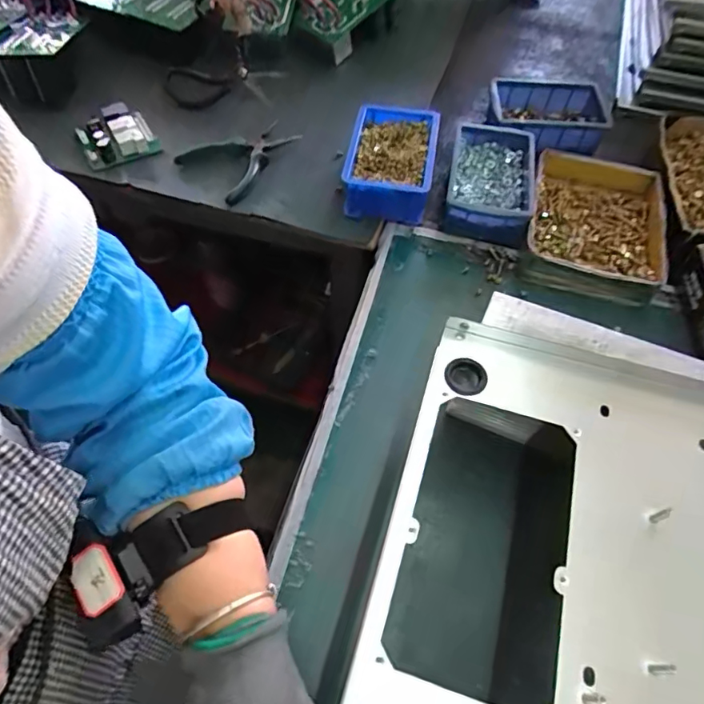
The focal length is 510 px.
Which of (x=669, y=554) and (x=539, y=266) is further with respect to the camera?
(x=539, y=266)

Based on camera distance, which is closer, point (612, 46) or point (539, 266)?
point (539, 266)

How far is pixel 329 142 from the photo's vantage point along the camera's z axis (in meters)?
0.662

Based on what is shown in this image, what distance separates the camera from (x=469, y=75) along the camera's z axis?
0.872 metres

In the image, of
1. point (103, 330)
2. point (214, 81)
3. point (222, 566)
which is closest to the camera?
point (103, 330)

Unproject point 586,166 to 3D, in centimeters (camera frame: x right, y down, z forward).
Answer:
(28.3, -22.5, 62.3)

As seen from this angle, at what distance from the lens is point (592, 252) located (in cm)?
57.7

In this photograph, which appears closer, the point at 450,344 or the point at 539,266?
the point at 450,344

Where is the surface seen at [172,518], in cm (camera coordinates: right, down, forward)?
(-10.8, 10.0, 30.8)

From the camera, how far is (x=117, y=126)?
645 mm

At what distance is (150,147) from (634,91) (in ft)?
2.337

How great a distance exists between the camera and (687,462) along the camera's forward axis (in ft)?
1.111

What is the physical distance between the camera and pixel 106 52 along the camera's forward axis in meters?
0.730

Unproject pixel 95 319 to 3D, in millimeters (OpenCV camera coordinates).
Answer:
(-131, -17, 263)

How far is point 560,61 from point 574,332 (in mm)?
665

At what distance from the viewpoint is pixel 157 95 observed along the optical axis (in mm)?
708

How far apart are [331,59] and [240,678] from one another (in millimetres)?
789

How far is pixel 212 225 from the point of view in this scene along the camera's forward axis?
26.11 inches

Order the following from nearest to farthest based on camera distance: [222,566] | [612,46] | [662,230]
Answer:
[222,566]
[662,230]
[612,46]

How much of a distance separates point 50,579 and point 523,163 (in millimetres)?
625

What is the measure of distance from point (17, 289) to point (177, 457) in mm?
130

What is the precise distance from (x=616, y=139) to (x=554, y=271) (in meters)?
0.284

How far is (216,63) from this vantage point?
2.287 feet
